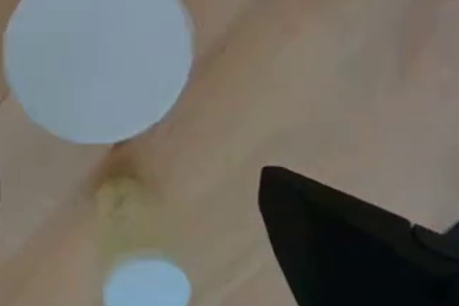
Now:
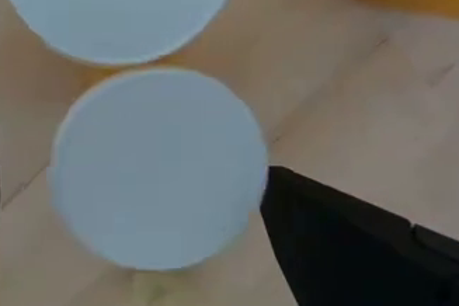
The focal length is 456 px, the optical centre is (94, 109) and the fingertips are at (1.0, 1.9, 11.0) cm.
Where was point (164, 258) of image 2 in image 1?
[111, 130]
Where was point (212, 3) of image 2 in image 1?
out of view
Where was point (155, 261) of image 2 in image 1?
[103, 133]
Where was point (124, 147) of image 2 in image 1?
[70, 32]
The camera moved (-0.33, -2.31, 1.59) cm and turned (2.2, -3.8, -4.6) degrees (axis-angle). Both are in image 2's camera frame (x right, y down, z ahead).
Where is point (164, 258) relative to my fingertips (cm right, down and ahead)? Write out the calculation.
In image 1: (111, 130)
Lens distortion: small
With the camera's turn undone = (111, 130) rotated by (-2.2, 3.8, 4.6) degrees = (139, 150)
Parallax in y = 150 - 258 = -108 px
Pixels from centre = 150 - 109 = 41 px
Depth = (focal length * move down - pixels from centre * move ahead) / parallax = (456 * (-2.31) - 41 * 1.59) / (-108) = (-1053.36 - 65.19) / (-108) = -1118.55 / (-108) = 10.4 cm
Right of the camera = (x - centre x) * depth / focal length = (164 - 94) * 10.4 / 456 = 1.6 cm
Down from the camera = (y - centre y) * depth / focal length = (258 - 109) * 10.4 / 456 = 3.4 cm
From the fingertips = (right, down, depth) - fingertips = (1.6, 3.4, 10.4) - (1.0, 1.9, 11.0) = (0.6, 1.5, -0.6) cm
Would the fingertips close on that exact spot? maybe
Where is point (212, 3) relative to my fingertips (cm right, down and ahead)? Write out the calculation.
In image 1: out of view, so can't triangulate
Depth: about 9.0 cm
Right of the camera = (x - centre x) * depth / focal length = (212 - 94) * 9.0 / 456 = 2.3 cm
Down from the camera = (y - centre y) * depth / focal length = (3 - 109) * 9.0 / 456 = -2.1 cm
From the fingertips = (right, down, depth) - fingertips = (2.3, -2.1, 9.0) - (1.0, 1.9, 11.0) = (1.3, -4.0, -2.0) cm
Would the fingertips close on that exact spot? no
